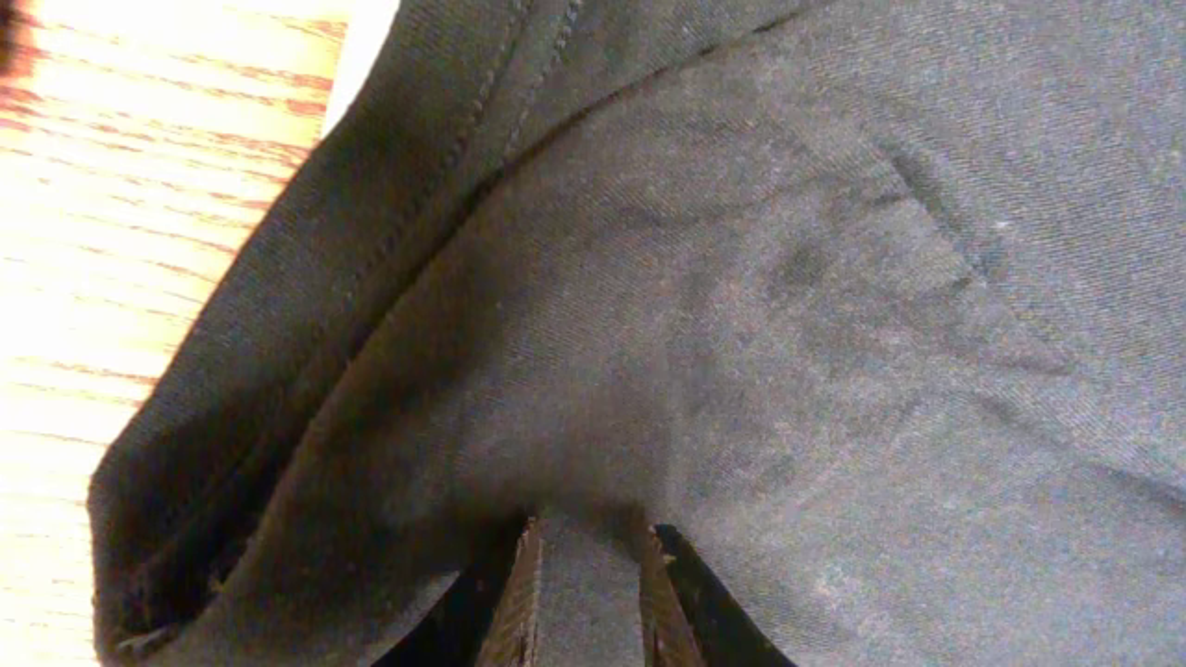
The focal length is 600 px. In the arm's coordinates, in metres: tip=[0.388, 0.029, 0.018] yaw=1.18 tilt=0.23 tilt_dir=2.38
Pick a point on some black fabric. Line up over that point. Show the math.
Black fabric: at (714, 267)
Where the gripper would land: (580, 486)
Error right in the image ≈ 0.023 m
Error up in the image ≈ 0.041 m
Image right, in the arm's axes = (cos(yaw), sin(yaw)) = (cos(1.18), sin(1.18)) = (0.381, 0.925)
Image up, in the arm's axes = (-sin(yaw), cos(yaw)) = (-0.925, 0.381)
Move = error right × image right + error up × image up = 0.023 × (0.381, 0.925) + 0.041 × (-0.925, 0.381) = (-0.029, 0.037) m
Goal = tip + move = (0.388, 0.029) + (-0.029, 0.037) = (0.359, 0.066) m
Length of the move = √((-0.029)² + 0.037²) = 0.047 m
Lined up before moving (within 0.02 m)? 0.047 ≥ 0.02, so no
